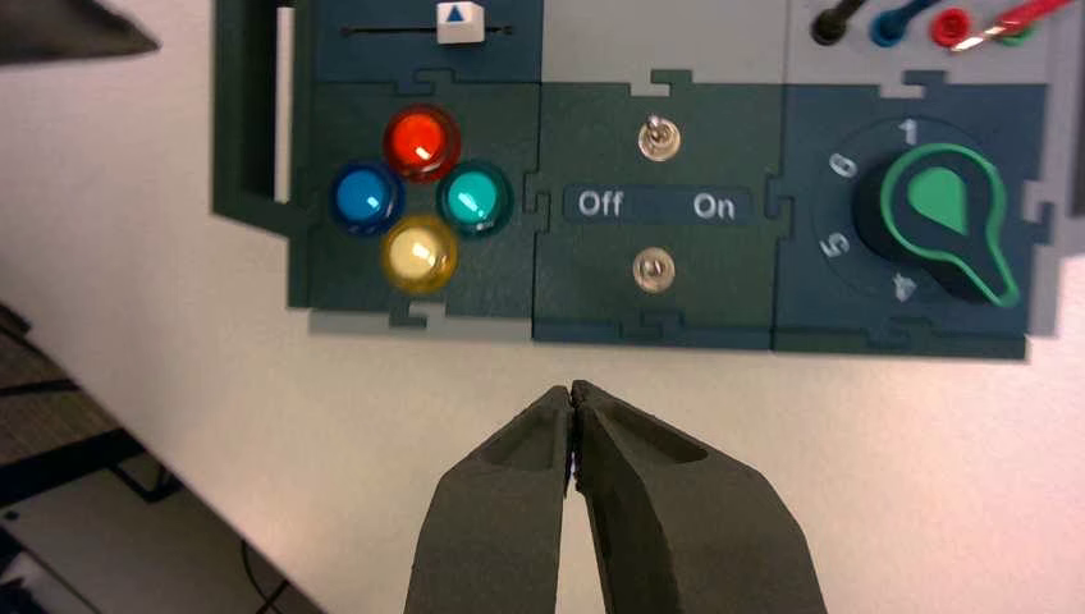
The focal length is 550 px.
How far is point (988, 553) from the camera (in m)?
0.300
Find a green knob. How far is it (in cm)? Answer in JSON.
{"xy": [944, 211], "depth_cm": 19.4}
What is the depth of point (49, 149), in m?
0.338
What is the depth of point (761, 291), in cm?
22.1
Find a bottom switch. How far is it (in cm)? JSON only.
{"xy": [653, 270], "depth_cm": 22.3}
